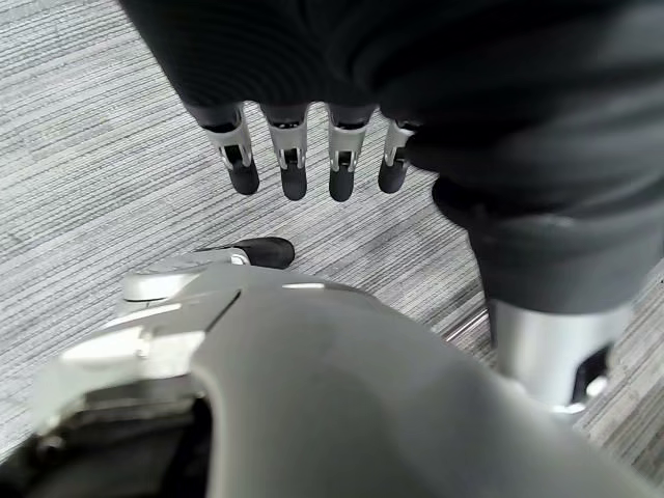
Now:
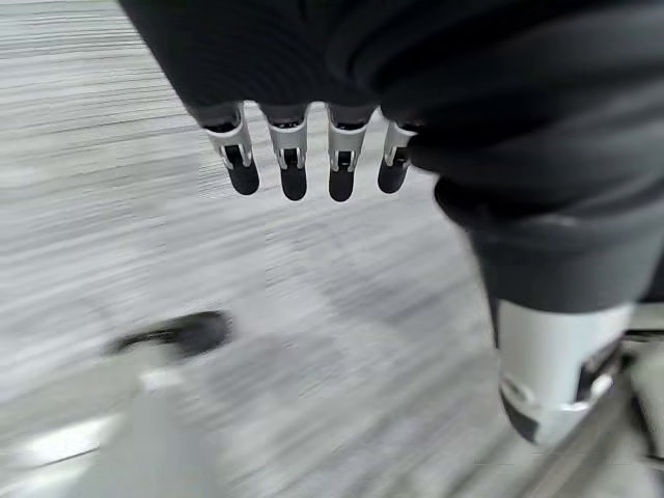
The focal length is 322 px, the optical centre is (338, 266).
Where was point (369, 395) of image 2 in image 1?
[361, 217]
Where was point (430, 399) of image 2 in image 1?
[425, 222]
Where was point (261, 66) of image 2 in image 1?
on the gripper
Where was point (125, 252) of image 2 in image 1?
[90, 82]
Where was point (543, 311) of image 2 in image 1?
on the gripper
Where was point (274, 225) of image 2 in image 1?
hidden
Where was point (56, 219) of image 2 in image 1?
[20, 55]
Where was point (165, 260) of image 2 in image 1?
[130, 88]
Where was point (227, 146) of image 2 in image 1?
on the gripper
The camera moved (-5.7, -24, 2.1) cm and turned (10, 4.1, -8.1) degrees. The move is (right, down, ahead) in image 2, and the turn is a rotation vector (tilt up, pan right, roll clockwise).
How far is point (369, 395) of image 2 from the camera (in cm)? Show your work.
In image 1: (361, 217)
Lens distortion: small
Without the rotation = (361, 217) rotated by (-10, -4.1, 8.1) degrees = (340, 276)
Shift in y = 276 − 395 = -119 px
Pixels from centre = 276 − 266 = 10 px
Depth = (focal length × move down − pixels from centre × move ahead) ÷ shift = (322 × (-24) − 10 × 2.1) ÷ (-119) = (-7728 − 21) ÷ (-119) = -7749 ÷ (-119) = 65.1 cm
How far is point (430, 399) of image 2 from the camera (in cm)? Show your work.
In image 1: (425, 222)
Lens distortion: small
Without the rotation = (425, 222) rotated by (-10, -4.1, 8.1) degrees = (402, 289)
Shift in y = 289 − 399 = -110 px
Pixels from centre = 289 − 266 = 23 px
Depth = (focal length × move down − pixels from centre × move ahead) ÷ shift = (322 × (-24) − 23 × 2.1) ÷ (-110) = (-7728 − 48.3) ÷ (-110) = -7776.3 ÷ (-110) = 70.7 cm
